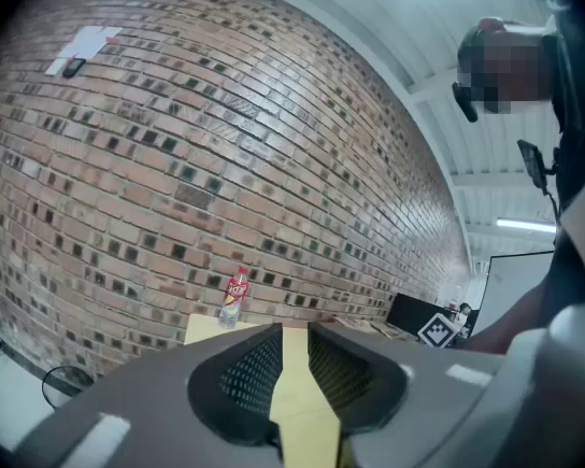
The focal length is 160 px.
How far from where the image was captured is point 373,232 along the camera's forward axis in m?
0.835

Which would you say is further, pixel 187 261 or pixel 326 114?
pixel 326 114

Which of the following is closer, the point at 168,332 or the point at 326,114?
the point at 168,332

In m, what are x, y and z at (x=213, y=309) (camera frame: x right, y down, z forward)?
(-0.280, 0.259, 0.504)

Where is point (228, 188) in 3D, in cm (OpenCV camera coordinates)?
(-20.9, -15.0, 51.1)

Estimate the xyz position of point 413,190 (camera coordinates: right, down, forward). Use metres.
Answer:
(0.904, -0.342, 1.035)

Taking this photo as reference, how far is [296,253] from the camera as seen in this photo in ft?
2.077

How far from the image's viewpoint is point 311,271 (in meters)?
0.670

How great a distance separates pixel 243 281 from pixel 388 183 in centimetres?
94.8

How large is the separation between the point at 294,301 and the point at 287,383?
13.72 inches

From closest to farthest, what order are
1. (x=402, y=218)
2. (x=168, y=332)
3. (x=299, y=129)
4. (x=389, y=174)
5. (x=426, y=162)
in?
(x=168, y=332), (x=299, y=129), (x=389, y=174), (x=402, y=218), (x=426, y=162)

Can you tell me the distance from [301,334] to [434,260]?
169.5cm

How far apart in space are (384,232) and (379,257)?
0.152 meters

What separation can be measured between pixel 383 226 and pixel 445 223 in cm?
144.6

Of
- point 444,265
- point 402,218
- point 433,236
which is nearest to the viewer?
point 402,218

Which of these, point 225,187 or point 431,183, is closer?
point 225,187

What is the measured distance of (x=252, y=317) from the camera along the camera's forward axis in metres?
0.566

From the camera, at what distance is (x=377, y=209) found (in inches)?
33.00

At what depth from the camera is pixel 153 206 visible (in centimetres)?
41.2

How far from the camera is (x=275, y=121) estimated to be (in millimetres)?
560

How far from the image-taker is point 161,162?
1.355ft

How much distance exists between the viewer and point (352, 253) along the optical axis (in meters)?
0.769

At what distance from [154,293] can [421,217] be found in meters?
1.690
